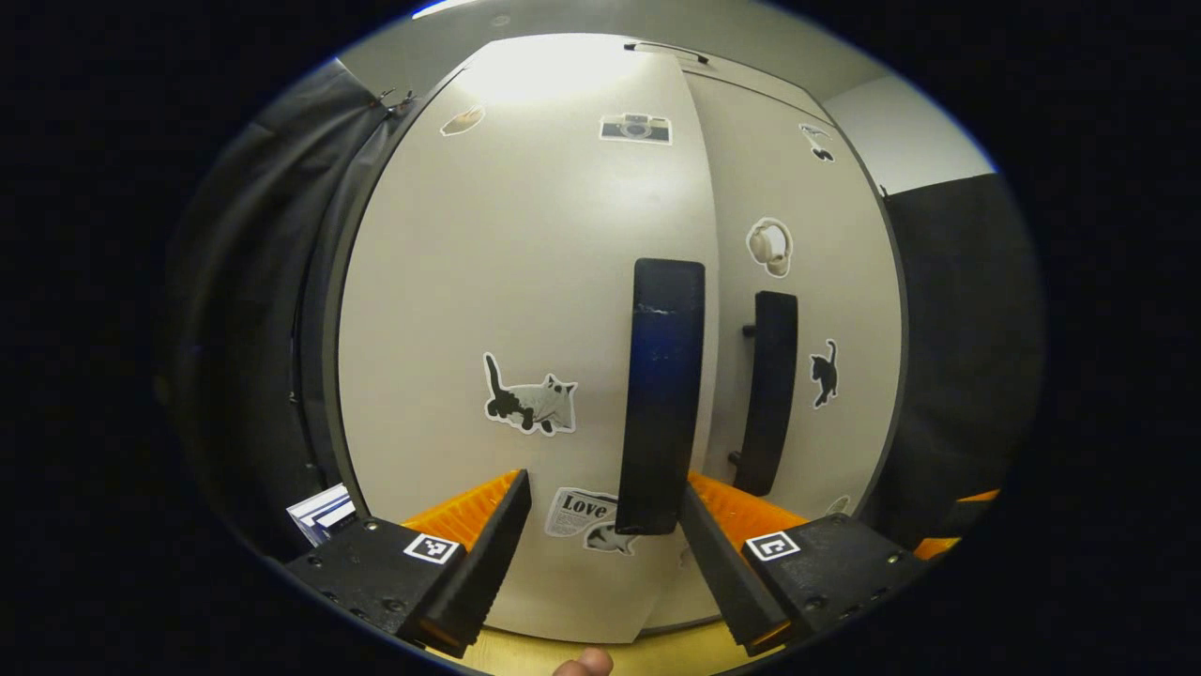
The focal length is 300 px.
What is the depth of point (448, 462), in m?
0.145
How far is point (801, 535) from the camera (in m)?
0.057
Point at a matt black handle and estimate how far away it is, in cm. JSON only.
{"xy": [669, 280], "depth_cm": 11.5}
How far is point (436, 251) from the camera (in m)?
0.149
